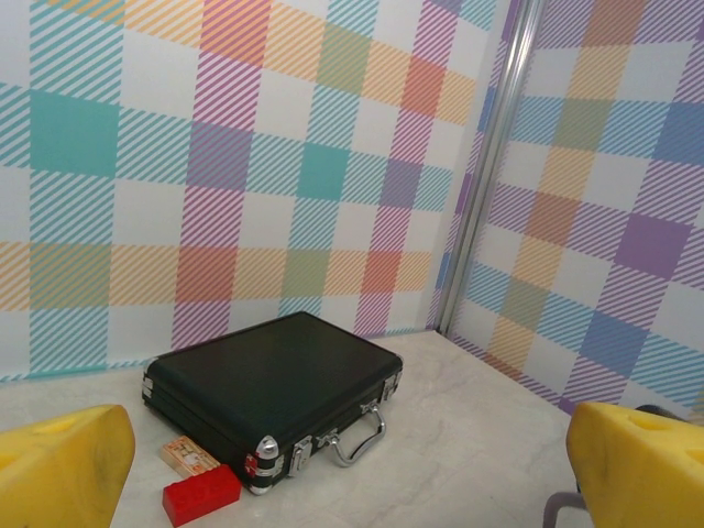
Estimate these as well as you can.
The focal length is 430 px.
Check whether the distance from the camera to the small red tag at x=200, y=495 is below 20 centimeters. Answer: No
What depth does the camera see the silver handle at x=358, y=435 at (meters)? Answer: 0.546 meters.
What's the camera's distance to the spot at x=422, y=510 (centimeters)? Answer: The camera is 45.1 centimeters from the spot at x=422, y=510.
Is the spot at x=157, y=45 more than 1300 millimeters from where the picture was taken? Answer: No
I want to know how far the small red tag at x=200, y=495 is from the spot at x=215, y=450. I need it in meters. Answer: Approximately 0.054 meters.
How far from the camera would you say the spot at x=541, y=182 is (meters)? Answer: Its depth is about 0.839 meters.
